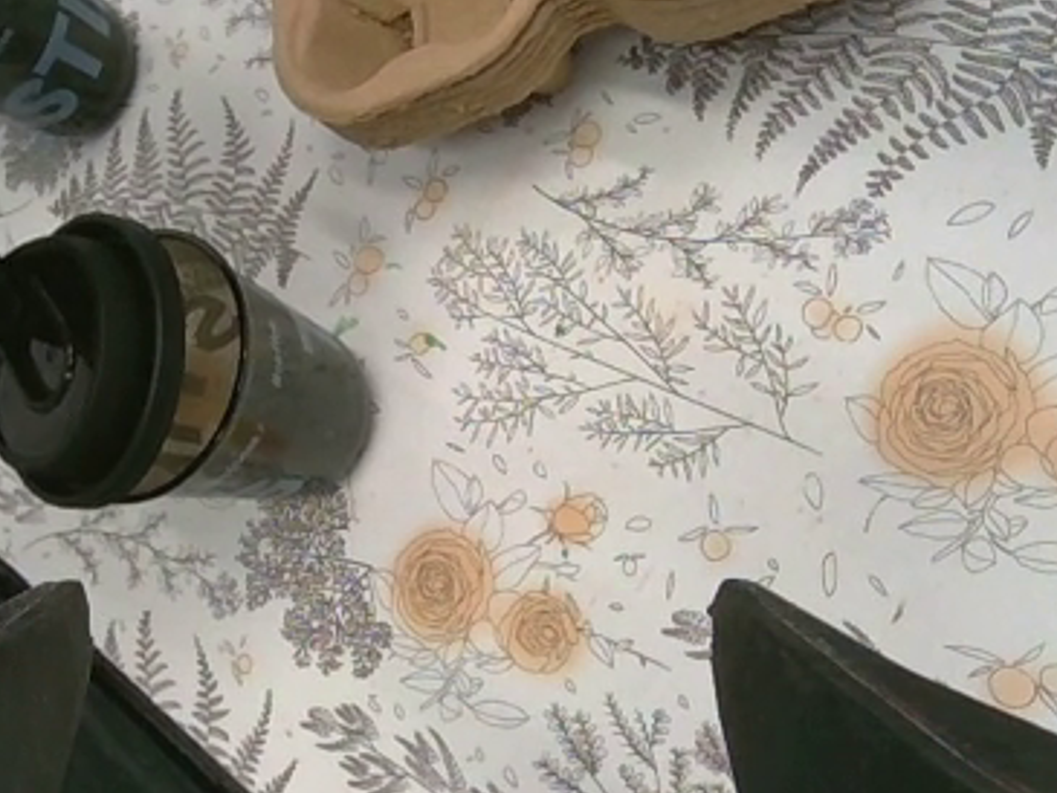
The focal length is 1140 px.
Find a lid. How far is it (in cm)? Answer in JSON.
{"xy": [79, 450], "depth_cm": 32.5}
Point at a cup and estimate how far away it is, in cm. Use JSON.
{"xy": [15, 39], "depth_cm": 46.1}
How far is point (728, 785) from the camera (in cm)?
33.8
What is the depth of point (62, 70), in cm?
48.5
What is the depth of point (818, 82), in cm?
35.5
